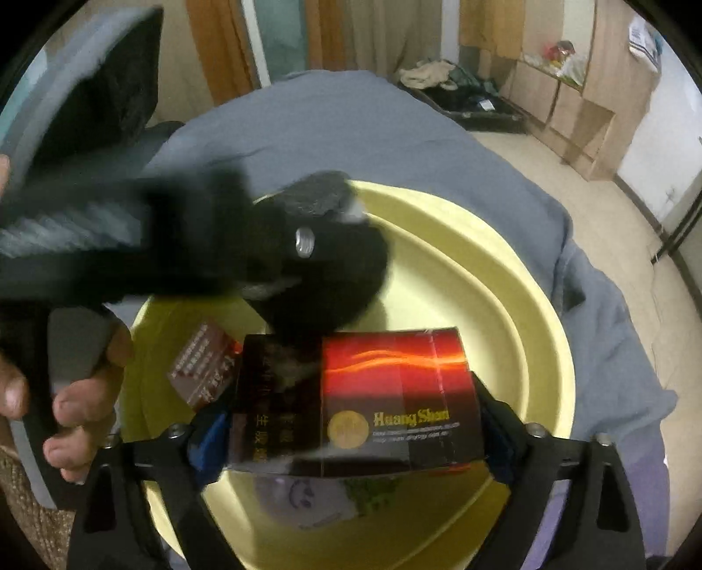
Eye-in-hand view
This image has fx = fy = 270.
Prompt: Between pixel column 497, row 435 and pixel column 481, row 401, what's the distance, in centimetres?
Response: ~1.6 cm

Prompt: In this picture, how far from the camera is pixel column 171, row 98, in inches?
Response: ~33.0 in

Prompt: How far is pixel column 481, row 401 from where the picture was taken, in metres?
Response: ~0.086 m

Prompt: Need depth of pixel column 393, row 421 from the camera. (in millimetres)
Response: ~82 mm

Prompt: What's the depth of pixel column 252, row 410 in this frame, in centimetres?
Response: ~8.5 cm

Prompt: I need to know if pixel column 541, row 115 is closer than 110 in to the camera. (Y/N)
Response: Y

